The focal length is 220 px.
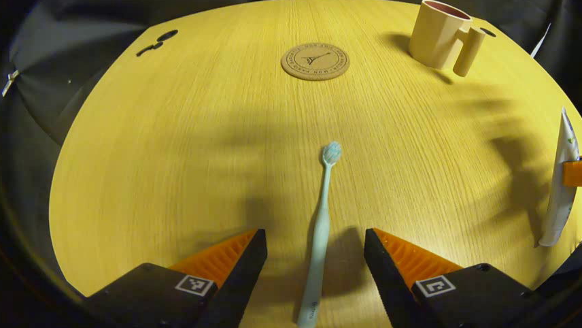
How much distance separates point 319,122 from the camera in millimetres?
201

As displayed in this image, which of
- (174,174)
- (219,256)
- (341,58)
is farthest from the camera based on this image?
(341,58)

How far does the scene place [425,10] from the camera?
16.7 cm

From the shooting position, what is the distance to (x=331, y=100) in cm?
21.4

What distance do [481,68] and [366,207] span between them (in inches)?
12.64

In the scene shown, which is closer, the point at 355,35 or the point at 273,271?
the point at 273,271

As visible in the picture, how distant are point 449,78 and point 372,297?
300 mm

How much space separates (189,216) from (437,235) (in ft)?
0.673

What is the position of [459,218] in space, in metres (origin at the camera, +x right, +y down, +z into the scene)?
(0.141, 0.060, 0.141)

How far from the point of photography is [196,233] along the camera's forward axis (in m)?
0.162

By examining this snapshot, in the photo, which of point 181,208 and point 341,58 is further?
point 341,58

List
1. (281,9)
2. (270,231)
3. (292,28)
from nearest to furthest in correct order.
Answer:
1. (270,231)
2. (292,28)
3. (281,9)

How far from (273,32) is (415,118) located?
0.891 ft

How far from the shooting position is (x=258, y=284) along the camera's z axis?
139mm

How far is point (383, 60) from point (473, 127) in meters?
0.155

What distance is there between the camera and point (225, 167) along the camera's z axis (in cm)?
18.9

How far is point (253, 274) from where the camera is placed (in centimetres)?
11.7

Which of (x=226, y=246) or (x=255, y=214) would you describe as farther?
(x=255, y=214)

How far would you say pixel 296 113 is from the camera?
0.209 m

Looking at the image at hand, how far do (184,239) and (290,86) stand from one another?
205mm

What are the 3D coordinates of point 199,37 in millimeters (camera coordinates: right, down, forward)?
(-181, -255, 316)

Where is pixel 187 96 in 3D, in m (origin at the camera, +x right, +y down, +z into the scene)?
(-0.130, -0.089, 0.237)

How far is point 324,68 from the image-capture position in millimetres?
236
